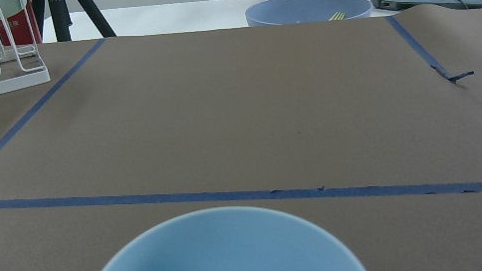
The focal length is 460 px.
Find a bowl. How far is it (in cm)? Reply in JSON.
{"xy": [301, 7], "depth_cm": 81.0}
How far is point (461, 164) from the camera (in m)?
0.312
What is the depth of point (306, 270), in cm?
14.6
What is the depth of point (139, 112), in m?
0.440
